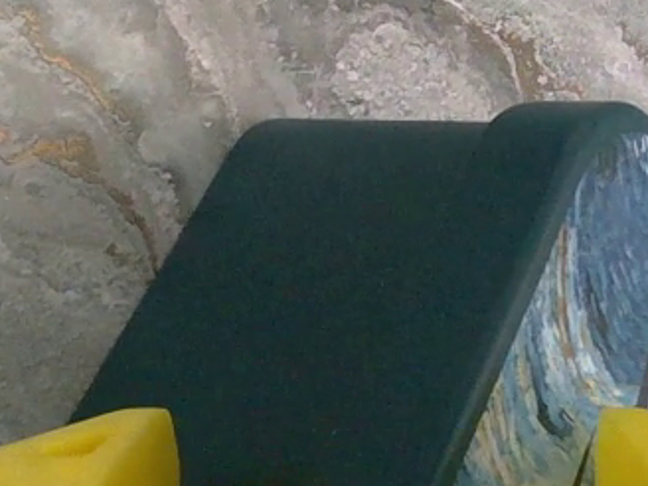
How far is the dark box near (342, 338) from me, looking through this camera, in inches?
Its depth is about 3.7in.
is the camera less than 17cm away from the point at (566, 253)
Yes
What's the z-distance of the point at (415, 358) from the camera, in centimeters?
8.6cm from the camera.
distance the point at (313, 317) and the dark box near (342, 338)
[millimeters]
That's roughly 7mm.
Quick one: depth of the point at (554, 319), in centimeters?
8.6cm, roughly.
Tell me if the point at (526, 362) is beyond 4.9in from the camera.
No
